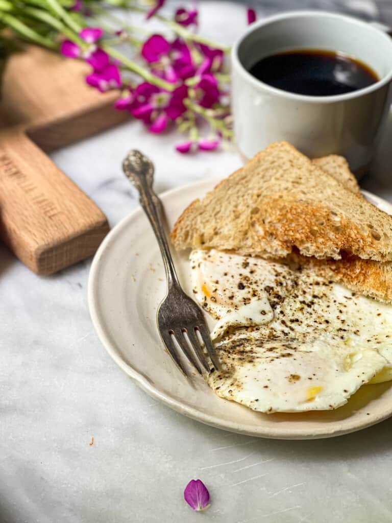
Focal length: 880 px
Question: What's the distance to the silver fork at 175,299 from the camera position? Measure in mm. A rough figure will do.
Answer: 498 mm

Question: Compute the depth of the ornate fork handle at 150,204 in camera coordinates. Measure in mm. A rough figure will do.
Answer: 545 mm

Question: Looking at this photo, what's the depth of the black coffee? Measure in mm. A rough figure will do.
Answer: 582 mm

